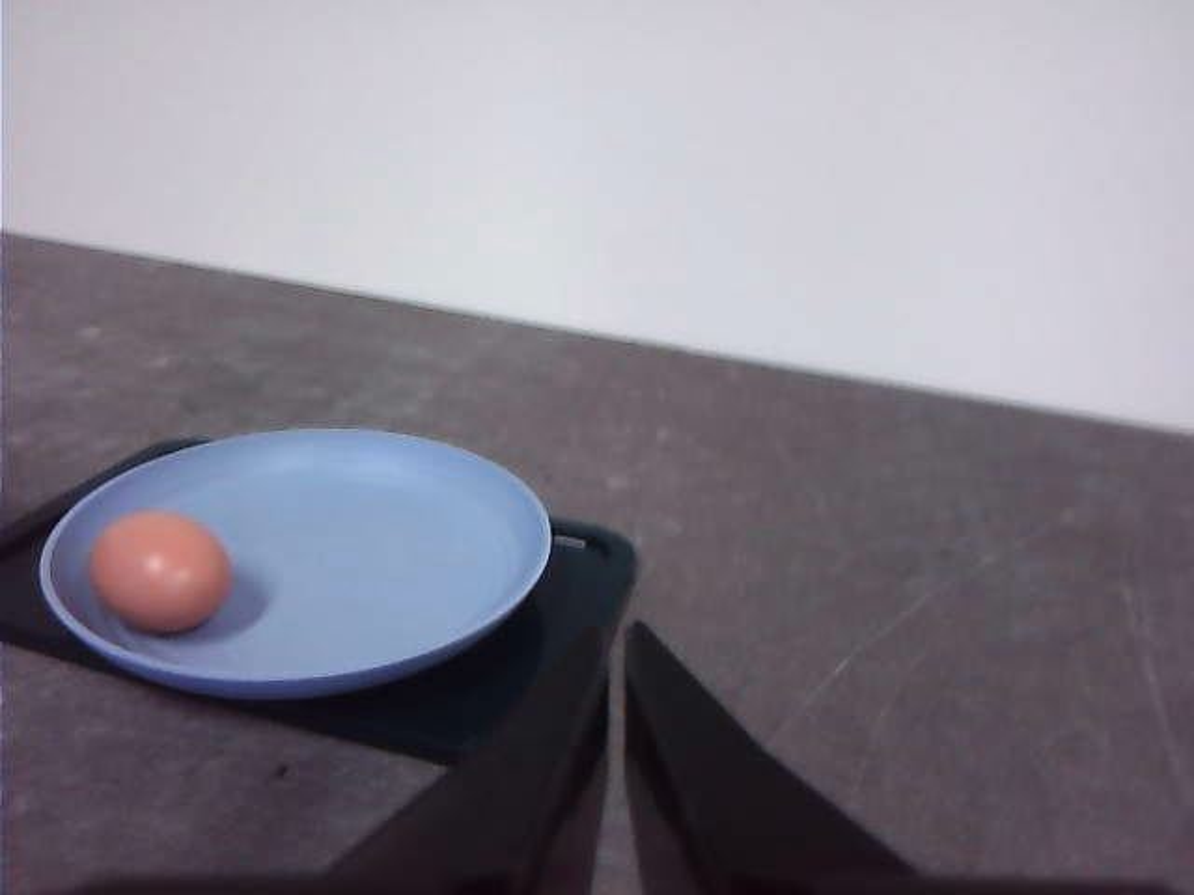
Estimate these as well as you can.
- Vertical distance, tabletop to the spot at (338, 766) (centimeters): 0
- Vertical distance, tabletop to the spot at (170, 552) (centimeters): 5
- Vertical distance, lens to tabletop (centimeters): 23
